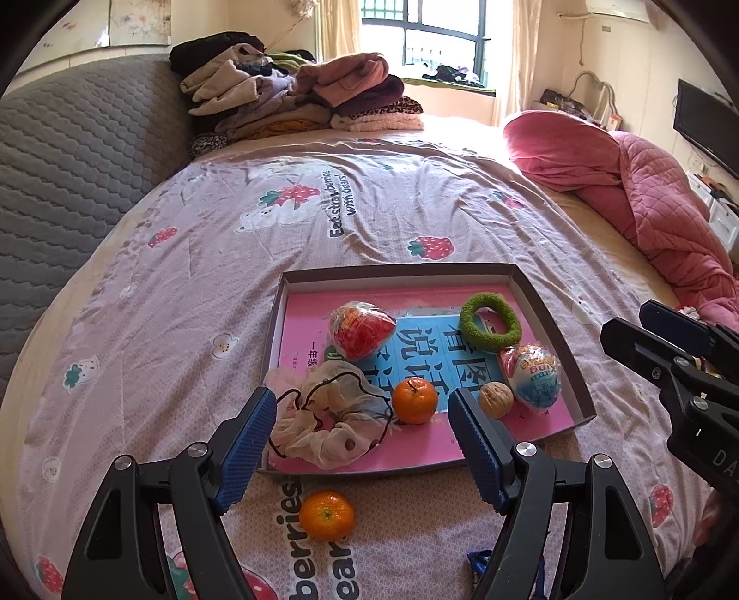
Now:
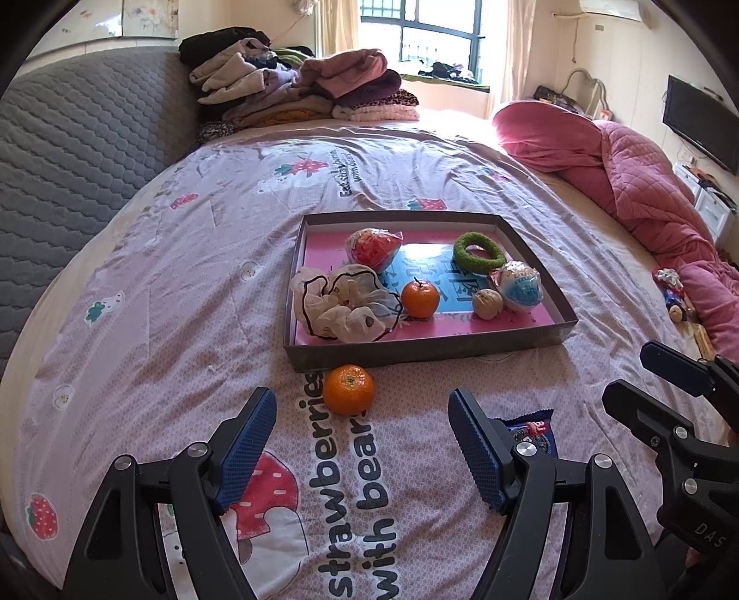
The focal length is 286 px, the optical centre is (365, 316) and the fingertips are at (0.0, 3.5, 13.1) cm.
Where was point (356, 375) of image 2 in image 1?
[334, 507]
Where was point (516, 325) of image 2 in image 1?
[526, 421]
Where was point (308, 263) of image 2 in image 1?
[287, 338]
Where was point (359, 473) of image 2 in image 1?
[337, 593]
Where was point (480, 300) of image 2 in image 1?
[487, 400]
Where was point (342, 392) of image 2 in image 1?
[318, 526]
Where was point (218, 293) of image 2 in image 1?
[187, 377]
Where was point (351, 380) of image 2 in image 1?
[328, 514]
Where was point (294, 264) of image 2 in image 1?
[271, 339]
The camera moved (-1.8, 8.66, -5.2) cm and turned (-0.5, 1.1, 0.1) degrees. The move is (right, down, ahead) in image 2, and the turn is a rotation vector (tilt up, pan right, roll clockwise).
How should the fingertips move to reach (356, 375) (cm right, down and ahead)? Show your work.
In image 1: (334, 507)
Lens distortion: too large to triangulate
Depth ≈ 21.9 cm
Right of the camera = (x - centre x) · depth / focal length = (356 - 365) · 21.9 / 286 = -0.7 cm
Down from the camera = (y - centre y) · depth / focal length = (375 - 316) · 21.9 / 286 = 4.5 cm
Offset = (right, down, depth) - fingertips = (-0.7, 4.5, 21.9) - (0.0, 3.5, 13.1) = (-0.7, 1.0, 8.8) cm
Would closing now pinch that exact spot? no
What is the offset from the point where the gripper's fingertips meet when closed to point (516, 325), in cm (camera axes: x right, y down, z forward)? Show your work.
In image 1: (526, 421)
Lens distortion: too large to triangulate
Depth ≈ 28.2 cm
Right of the camera ≈ 16.6 cm
Down from the camera ≈ 0.9 cm
Offset = (right, down, depth) - fingertips = (16.6, 0.9, 28.2) - (0.0, 3.5, 13.1) = (16.6, -2.6, 15.1) cm
Would closing now pinch that exact spot? no
